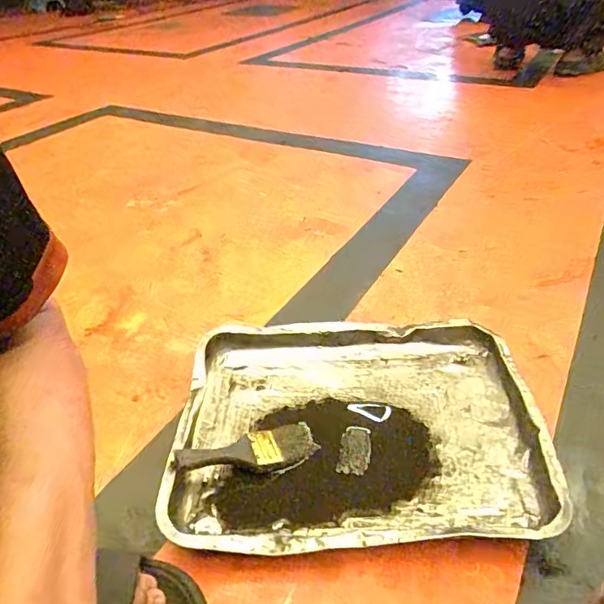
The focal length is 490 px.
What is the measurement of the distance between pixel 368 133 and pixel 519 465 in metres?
1.284

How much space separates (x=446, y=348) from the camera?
63.1 centimetres

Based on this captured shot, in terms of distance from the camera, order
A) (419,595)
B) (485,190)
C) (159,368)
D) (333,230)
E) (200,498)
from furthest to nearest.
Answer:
(485,190) > (333,230) > (159,368) > (200,498) > (419,595)

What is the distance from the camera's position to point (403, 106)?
67.53 inches

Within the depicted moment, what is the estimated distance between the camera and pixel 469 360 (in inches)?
24.42

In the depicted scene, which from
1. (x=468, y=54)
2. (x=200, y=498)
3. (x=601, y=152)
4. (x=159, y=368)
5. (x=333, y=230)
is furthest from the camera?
(x=468, y=54)

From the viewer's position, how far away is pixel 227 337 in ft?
2.121

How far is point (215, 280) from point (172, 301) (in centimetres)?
8.7

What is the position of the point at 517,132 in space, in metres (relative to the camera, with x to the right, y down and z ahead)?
(0.599, -0.471, 1.355)

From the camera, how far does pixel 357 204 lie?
3.314 feet

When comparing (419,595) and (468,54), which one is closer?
(419,595)

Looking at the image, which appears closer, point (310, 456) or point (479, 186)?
point (310, 456)

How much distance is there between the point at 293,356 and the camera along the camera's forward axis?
2.113 feet

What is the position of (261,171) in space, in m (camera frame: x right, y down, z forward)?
(-0.102, -0.323, 1.208)

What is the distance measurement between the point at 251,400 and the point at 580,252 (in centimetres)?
61.8

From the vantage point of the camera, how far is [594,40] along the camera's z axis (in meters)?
1.842

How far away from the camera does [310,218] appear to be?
99.7 cm

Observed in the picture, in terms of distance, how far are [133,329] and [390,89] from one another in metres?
1.378

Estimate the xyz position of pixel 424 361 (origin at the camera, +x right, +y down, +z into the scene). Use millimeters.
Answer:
(157, 77, 627)

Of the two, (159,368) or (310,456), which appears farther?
(159,368)

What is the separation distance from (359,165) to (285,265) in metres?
0.445

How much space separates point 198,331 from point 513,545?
47.8cm

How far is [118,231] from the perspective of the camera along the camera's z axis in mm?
1021
